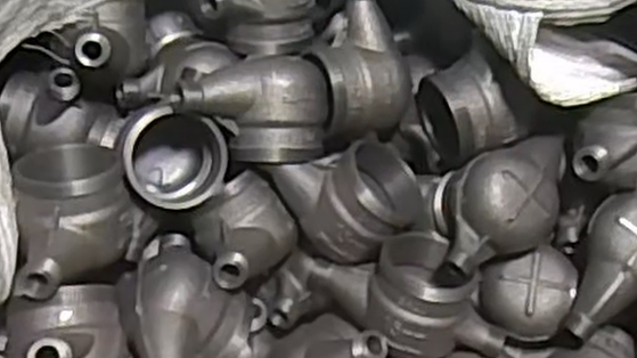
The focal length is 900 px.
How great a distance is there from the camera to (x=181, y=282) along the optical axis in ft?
2.166

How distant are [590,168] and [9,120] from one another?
46.4 cm

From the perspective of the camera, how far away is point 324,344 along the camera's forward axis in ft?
2.305

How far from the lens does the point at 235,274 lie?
2.208 ft

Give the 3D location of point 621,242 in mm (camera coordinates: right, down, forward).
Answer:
(229, 48, 676)

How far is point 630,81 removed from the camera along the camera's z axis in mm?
661

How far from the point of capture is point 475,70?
27.87 inches

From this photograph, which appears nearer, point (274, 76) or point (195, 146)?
point (274, 76)

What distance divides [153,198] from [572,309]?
0.339 metres

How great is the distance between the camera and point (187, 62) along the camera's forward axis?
29.51 inches

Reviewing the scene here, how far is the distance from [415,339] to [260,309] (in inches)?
5.26

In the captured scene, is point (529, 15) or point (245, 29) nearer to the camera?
point (529, 15)

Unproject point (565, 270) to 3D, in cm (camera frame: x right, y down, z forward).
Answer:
(20.1, 7.5, 72.8)

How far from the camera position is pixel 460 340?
690mm

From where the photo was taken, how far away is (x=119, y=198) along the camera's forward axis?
66.7 centimetres

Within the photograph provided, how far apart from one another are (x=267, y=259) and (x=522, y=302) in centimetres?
20.6

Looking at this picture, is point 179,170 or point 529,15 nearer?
point 529,15

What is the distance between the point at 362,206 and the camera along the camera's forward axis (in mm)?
687

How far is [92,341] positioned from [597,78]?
1.346ft

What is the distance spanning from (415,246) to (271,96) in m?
0.163

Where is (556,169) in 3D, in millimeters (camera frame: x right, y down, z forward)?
(191, -8, 717)
